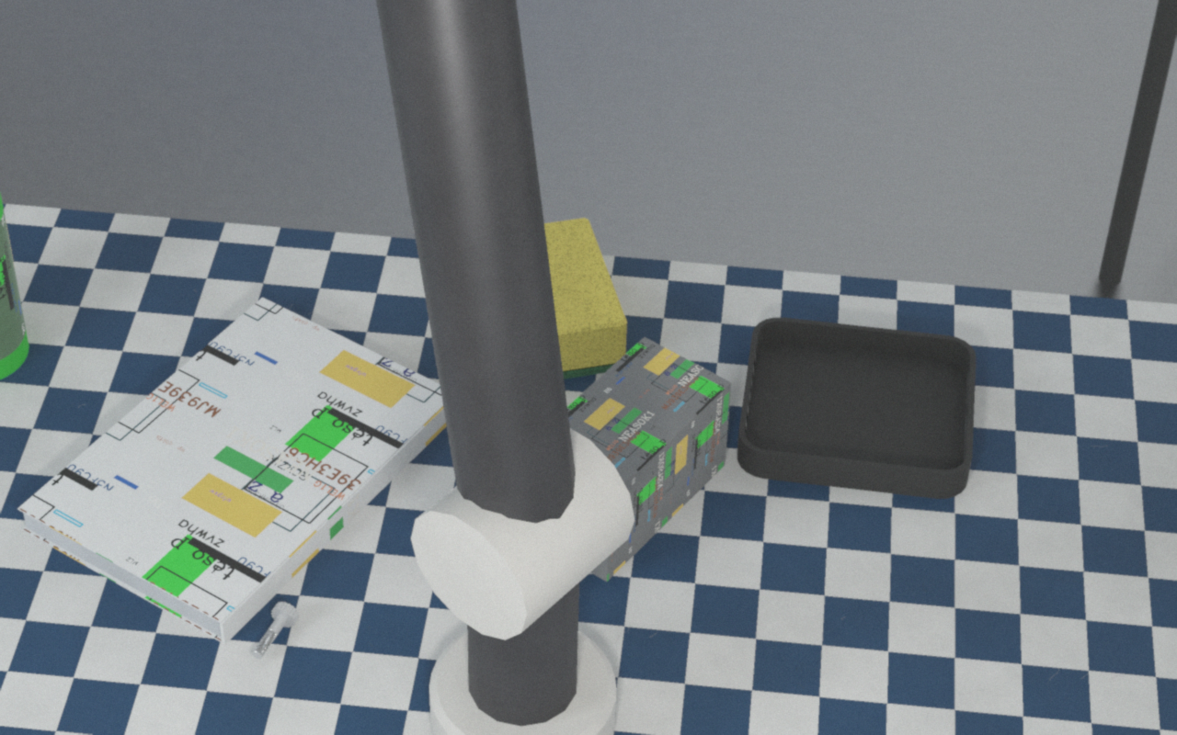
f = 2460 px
Estimate the camera's range to the book at (238, 468). -> It's 1.42m away.
How much distance separates the camera from the tray at (858, 408)? -> Around 1.48m.
depth from camera for point (477, 645) -> The camera is 1.24m from point (477, 645).
I want to know how far the bolt at (281, 620) is from the camera. -> Around 1.35m.
Is point (497, 600) more remote from the camera than point (225, 477)? Yes or no? -> No.
Please tell me the depth of point (363, 408) as seen from the camera. -> Around 1.45m.
The tray at (858, 408) from the book at (238, 468), distance? -> Somewhere around 0.37m.
Please tell me the depth of point (349, 240) as seen from the camera. -> The depth is 1.59m.
